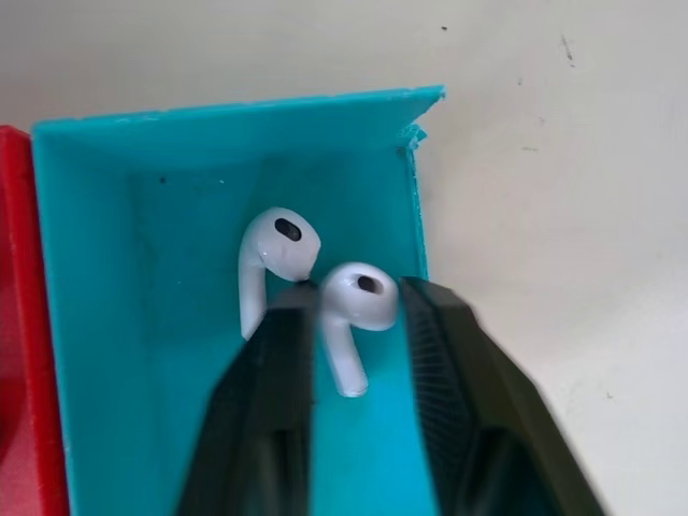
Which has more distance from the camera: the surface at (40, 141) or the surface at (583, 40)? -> the surface at (583, 40)
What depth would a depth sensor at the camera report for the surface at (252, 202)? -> about 113 mm
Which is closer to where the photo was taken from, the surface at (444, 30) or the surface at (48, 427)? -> the surface at (48, 427)
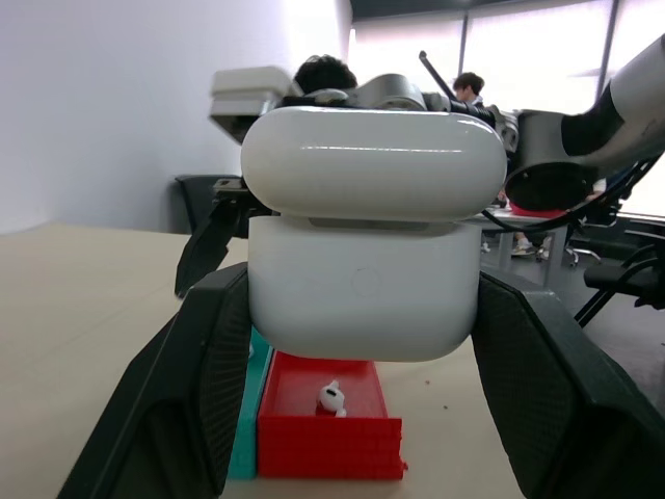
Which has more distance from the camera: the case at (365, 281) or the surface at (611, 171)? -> the surface at (611, 171)
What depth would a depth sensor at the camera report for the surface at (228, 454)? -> about 73 mm
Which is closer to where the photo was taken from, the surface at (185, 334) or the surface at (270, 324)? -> the surface at (185, 334)
